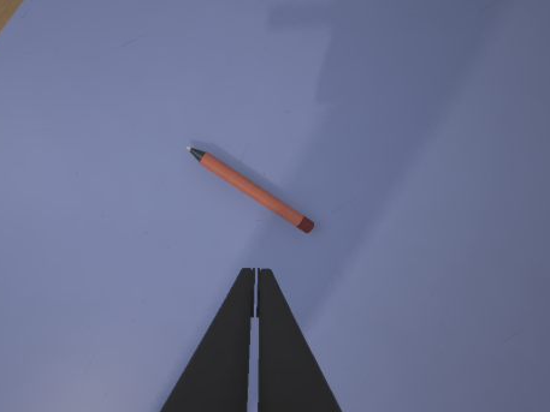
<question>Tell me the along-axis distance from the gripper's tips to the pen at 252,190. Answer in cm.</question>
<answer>11.2</answer>
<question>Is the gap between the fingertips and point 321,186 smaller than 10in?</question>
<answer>yes</answer>
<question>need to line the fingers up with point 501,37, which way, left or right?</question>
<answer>right</answer>
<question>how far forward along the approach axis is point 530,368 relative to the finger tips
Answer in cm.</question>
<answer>10.3</answer>
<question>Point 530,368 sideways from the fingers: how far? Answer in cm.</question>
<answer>25.1 right</answer>
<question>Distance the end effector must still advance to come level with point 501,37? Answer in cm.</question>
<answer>19.4</answer>
